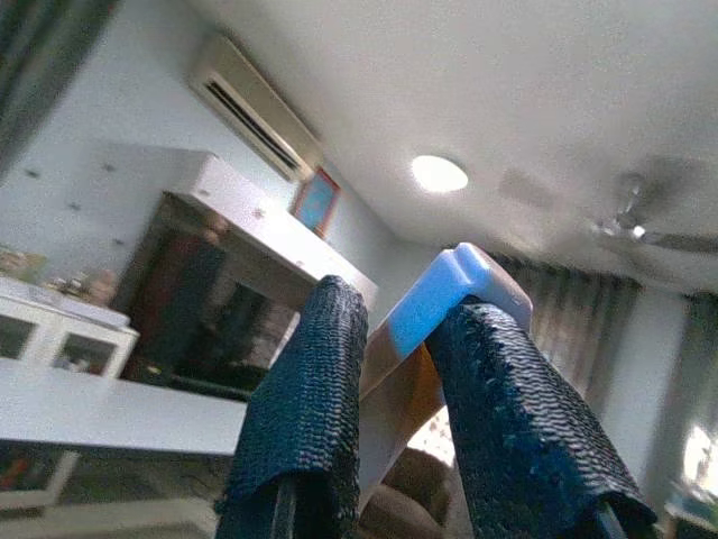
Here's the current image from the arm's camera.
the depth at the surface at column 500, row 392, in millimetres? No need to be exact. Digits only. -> 63
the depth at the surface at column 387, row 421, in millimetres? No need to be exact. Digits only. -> 104
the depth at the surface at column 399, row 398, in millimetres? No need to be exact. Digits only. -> 103
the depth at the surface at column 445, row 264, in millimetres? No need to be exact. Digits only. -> 96
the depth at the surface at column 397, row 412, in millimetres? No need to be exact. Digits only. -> 105
